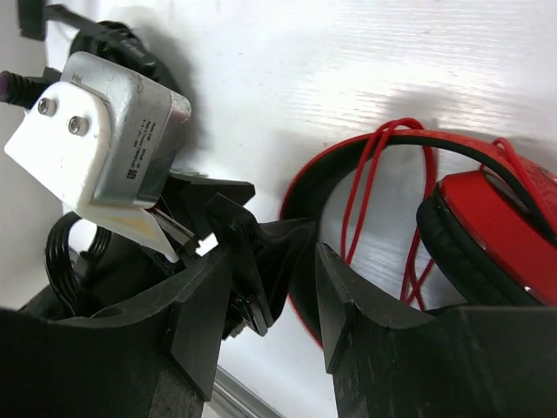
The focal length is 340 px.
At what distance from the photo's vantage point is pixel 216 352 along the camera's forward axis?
11.8 centimetres

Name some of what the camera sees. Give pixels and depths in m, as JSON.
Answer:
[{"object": "headband", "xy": [305, 186], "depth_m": 0.245}, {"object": "red ear cup", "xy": [496, 226], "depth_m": 0.141}]

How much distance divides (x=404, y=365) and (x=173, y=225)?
0.12m

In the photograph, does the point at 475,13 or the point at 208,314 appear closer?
the point at 208,314

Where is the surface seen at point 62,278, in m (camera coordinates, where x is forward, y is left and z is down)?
(0.145, 0.096, 0.031)

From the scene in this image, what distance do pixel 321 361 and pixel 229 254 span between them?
20.9cm

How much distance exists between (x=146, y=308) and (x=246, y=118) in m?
0.24

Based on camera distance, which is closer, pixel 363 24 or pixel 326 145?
pixel 363 24

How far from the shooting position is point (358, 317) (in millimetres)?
74

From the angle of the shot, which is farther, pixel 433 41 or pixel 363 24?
pixel 363 24

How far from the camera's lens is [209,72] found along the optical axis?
31.3 cm

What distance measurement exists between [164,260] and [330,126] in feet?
0.51

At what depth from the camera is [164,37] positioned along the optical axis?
13.40 inches

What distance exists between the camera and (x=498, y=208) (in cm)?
14.5

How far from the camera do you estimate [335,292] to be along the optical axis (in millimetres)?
92

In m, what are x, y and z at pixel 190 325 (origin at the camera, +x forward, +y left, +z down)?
(0.086, 0.024, 0.030)

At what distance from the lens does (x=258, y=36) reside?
0.894 ft

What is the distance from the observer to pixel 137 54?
298 millimetres
